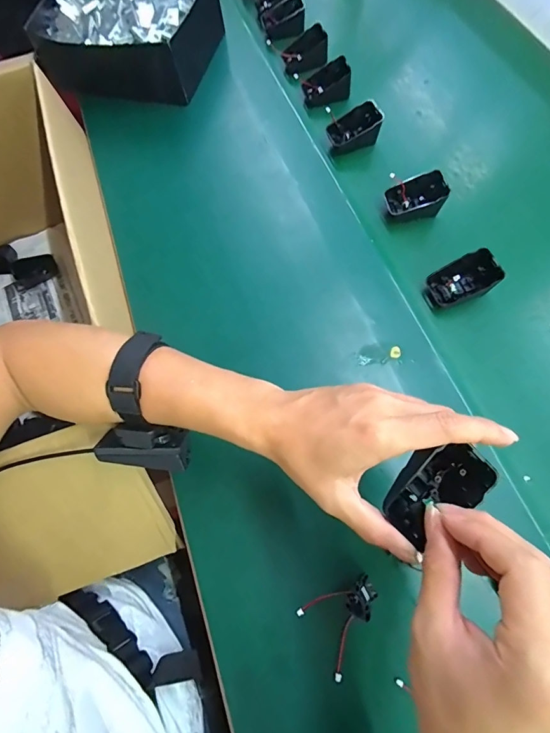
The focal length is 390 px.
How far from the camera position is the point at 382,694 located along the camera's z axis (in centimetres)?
29.5

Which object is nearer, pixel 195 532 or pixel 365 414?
pixel 365 414

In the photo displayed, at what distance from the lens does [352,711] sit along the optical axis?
0.298 metres

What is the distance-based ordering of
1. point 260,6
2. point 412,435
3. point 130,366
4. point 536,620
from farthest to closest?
point 260,6
point 130,366
point 412,435
point 536,620

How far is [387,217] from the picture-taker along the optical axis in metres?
0.494

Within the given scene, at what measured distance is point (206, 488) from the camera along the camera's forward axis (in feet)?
1.312

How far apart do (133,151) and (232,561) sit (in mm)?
588

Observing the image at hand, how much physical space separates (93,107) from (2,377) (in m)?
0.516

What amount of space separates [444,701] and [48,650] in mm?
283

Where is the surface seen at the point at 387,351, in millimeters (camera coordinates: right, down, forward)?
(119, -16, 411)

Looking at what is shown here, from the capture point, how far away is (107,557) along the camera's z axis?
1.255 feet

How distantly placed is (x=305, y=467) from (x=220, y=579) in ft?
0.641

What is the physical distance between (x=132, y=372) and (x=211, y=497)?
0.180 m

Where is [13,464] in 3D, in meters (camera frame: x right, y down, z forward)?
(-0.217, 0.081, 0.320)

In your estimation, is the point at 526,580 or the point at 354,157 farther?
the point at 354,157

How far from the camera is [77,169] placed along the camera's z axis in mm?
546

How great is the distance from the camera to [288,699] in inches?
12.22

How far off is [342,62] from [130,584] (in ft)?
2.428

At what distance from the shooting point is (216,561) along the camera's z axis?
0.376 metres

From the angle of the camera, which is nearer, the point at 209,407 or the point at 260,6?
the point at 209,407

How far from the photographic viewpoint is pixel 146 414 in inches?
11.34

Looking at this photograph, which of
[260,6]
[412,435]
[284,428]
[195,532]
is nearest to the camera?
[412,435]

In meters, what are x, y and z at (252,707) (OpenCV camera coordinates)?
(-0.018, 0.274, 0.311)
